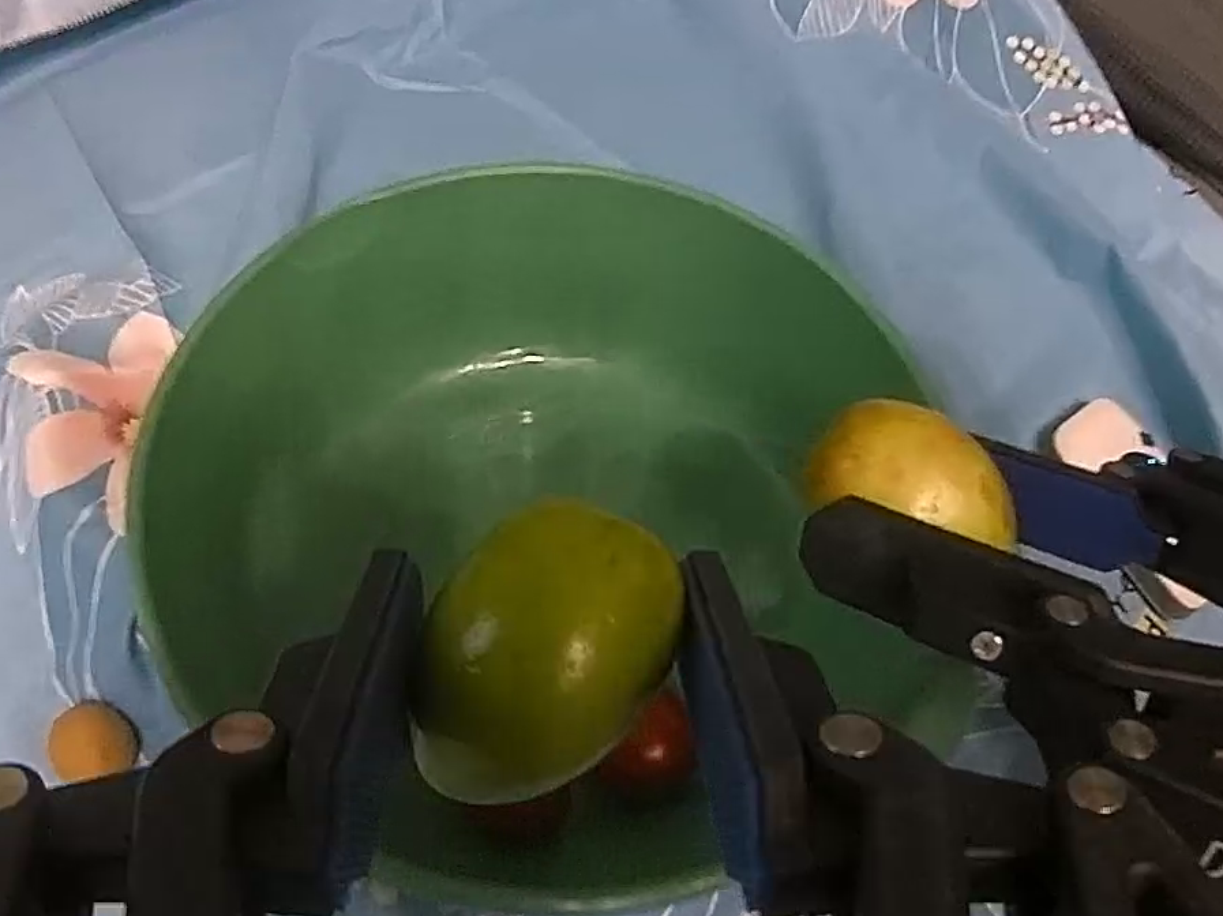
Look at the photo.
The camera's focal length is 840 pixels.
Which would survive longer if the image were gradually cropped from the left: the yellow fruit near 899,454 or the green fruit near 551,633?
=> the yellow fruit
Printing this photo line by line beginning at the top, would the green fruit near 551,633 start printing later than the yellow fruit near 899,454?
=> yes
